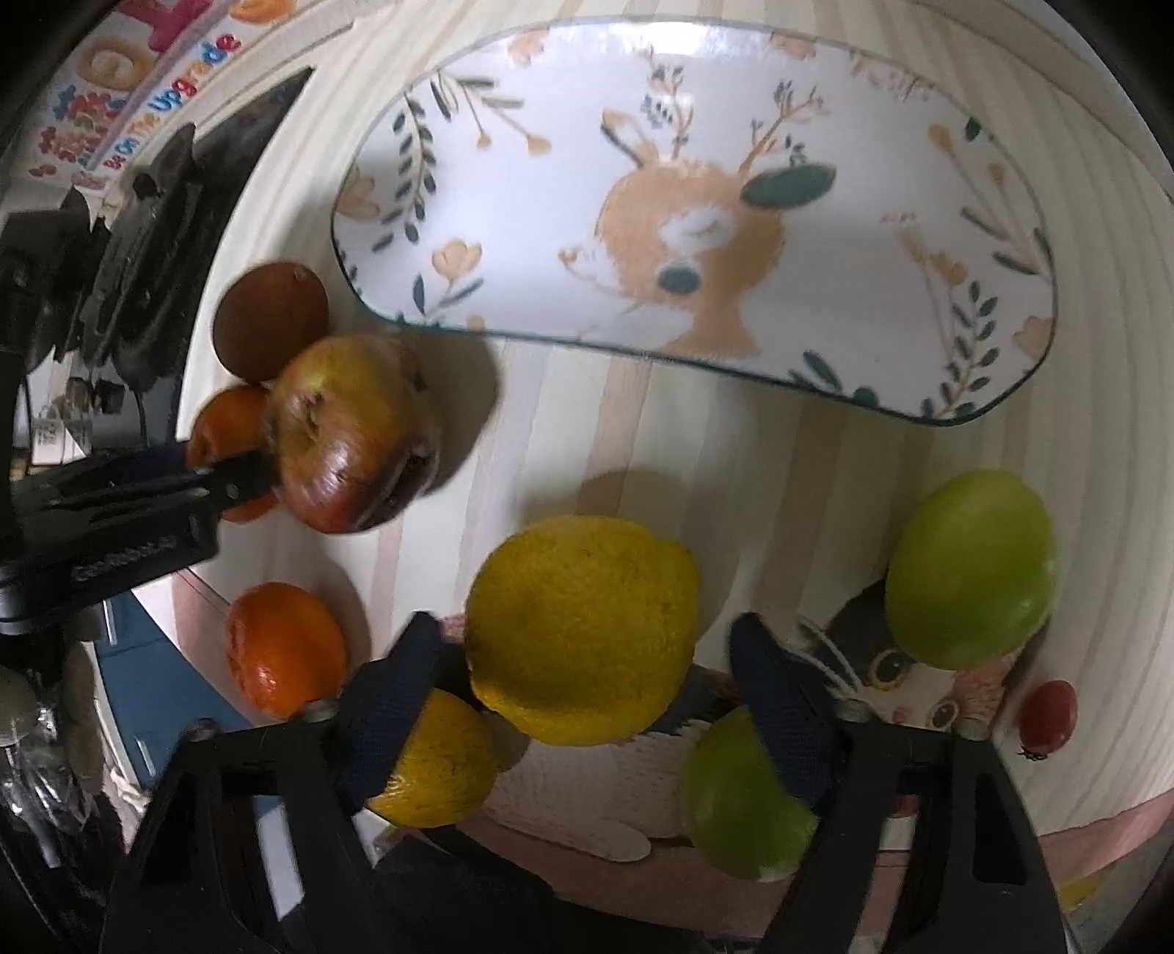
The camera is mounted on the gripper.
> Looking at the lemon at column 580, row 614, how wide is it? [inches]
about 2.2 in
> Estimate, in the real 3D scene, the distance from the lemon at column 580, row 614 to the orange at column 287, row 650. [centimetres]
about 12.9 cm
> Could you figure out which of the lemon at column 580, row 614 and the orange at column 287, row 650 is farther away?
the orange
